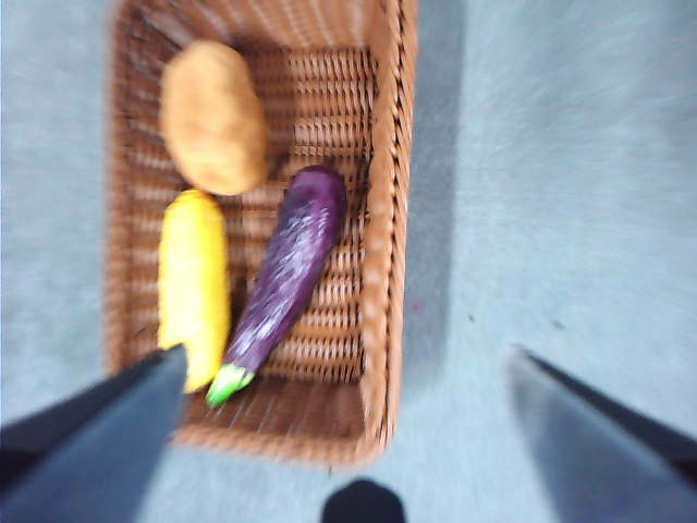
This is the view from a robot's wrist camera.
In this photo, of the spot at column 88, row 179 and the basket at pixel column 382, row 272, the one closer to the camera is the basket at pixel column 382, row 272.
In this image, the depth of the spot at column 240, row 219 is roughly 34.5 centimetres.
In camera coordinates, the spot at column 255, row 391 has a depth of 33.4 centimetres.
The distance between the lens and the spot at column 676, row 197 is 29.3 centimetres.
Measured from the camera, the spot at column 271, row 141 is 33.7 centimetres away.
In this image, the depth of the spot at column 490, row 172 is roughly 31.8 centimetres.
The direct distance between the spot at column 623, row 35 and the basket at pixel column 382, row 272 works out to 20.5 centimetres.
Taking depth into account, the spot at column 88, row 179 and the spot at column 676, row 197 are 41.6 centimetres apart.
